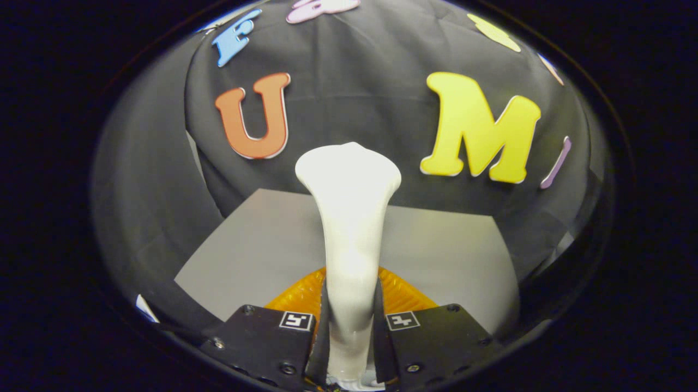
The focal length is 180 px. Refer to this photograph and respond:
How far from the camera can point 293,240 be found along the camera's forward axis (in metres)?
0.21

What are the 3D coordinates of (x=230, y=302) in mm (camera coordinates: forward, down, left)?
(119, 132, 136)

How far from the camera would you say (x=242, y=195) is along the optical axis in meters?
0.52

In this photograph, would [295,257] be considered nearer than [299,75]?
Yes

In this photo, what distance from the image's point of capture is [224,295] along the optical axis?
0.12 metres

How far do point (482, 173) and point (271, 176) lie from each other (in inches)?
22.77

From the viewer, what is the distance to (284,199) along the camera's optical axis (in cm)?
28.6

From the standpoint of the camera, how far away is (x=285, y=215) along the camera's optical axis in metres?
0.25

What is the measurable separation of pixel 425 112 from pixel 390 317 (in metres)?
0.40

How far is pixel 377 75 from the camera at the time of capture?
284 millimetres

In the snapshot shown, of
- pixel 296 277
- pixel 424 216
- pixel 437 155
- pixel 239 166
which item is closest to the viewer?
pixel 296 277

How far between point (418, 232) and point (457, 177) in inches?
9.75

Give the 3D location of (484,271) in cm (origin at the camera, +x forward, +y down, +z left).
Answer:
(16.6, 11.3, -17.6)

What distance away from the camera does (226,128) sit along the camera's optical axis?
15.46 inches

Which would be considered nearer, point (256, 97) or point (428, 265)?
point (428, 265)

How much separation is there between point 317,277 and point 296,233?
0.380 feet

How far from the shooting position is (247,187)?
0.50m

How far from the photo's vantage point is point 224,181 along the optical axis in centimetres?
49.8

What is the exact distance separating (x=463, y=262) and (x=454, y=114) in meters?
0.33

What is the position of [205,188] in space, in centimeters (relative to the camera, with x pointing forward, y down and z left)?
(49.3, -4.4, 57.6)

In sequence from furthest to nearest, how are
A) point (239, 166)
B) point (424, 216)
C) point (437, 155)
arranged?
point (239, 166)
point (437, 155)
point (424, 216)

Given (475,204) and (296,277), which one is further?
(475,204)

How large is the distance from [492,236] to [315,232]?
11.20 inches
